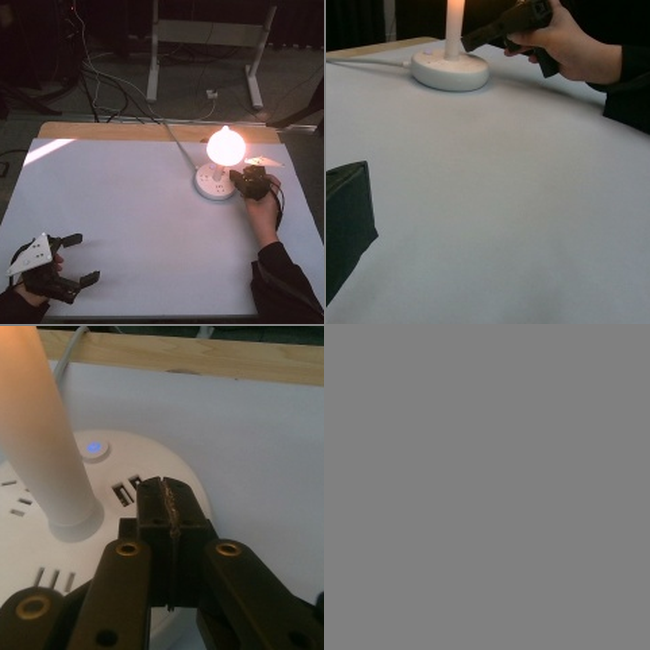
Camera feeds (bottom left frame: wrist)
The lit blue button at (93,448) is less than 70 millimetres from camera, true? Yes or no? No
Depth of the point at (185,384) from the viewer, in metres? 0.230 metres
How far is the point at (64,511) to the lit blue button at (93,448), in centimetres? 5.2 centimetres
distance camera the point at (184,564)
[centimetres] 7.8 centimetres
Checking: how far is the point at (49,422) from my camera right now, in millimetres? 75 millimetres
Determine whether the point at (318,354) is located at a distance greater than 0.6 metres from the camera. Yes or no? No
